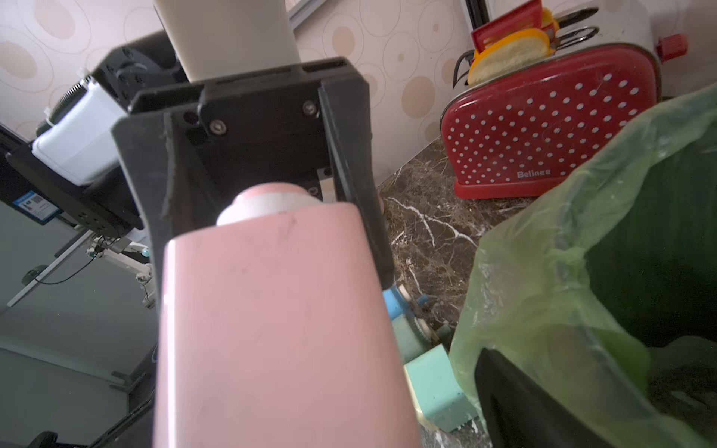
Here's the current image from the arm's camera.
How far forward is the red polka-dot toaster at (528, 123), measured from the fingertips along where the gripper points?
304 millimetres
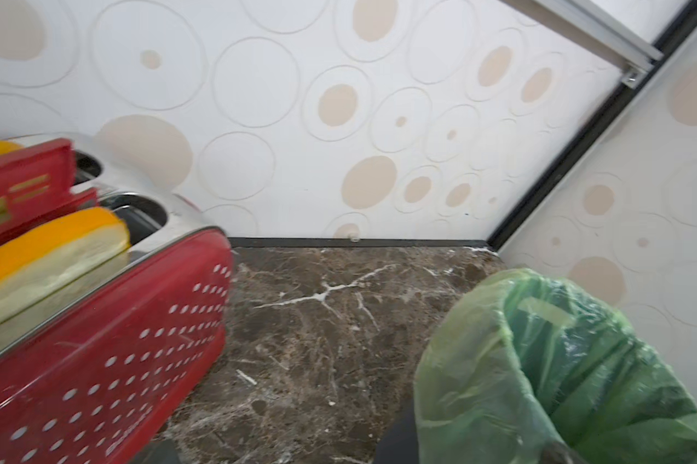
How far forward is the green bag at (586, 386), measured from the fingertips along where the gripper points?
195 millimetres
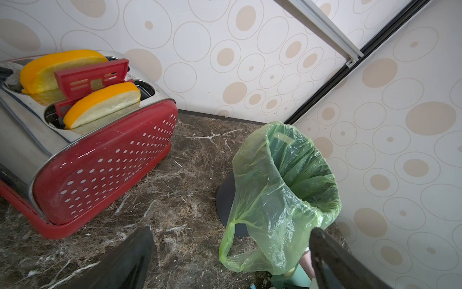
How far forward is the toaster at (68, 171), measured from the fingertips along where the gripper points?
91 millimetres
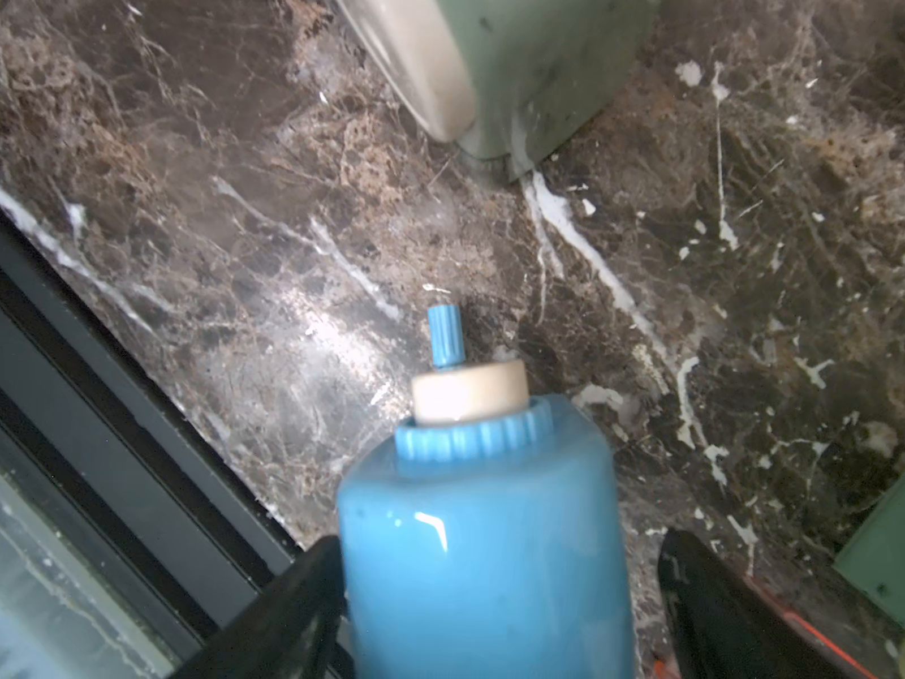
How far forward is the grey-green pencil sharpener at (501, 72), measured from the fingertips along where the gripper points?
25 millimetres
